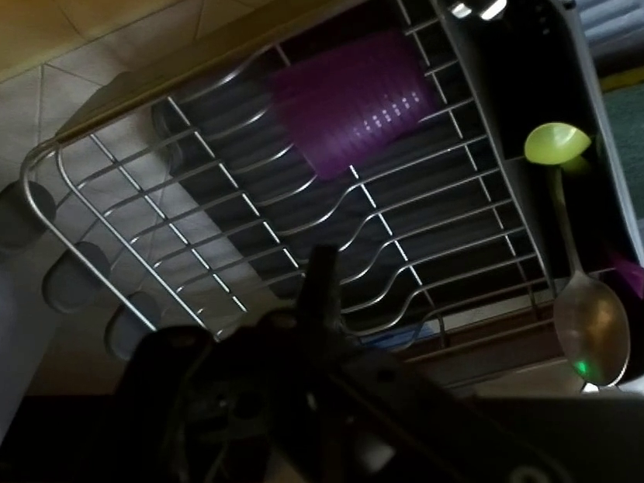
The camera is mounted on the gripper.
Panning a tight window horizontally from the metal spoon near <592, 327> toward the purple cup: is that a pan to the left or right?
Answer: left
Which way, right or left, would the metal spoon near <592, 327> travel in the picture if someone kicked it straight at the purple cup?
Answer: left
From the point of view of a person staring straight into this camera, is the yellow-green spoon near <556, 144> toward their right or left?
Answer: left
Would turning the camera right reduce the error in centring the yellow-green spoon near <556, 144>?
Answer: yes
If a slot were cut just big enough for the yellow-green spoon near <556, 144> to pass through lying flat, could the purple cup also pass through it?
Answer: no
